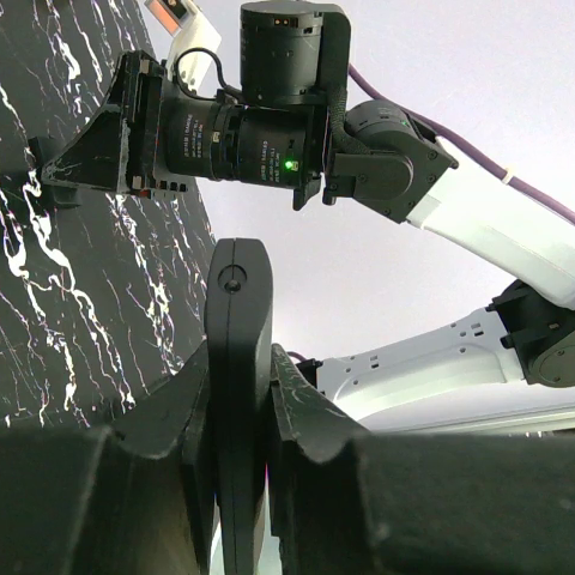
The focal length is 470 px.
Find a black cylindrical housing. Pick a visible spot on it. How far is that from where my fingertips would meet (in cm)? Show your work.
Where the fingertips would meet: pixel (241, 352), depth ~ 14.9 cm
Black cylindrical housing: pixel (282, 32), depth ~ 27.6 cm
Forward = object depth - fingertip depth = 27.6 - 14.9 = 12.7 cm
Right of the fingertips ~ 2.3 cm
Down from the fingertips ~ -17.3 cm
Total distance = sqrt(forward**2 + right**2 + down**2) = sqrt(12.7**2 + 2.3**2 + (-17.3)**2) = 21.6 cm
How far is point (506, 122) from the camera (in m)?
0.68
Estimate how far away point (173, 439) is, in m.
0.07
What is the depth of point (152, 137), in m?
0.33
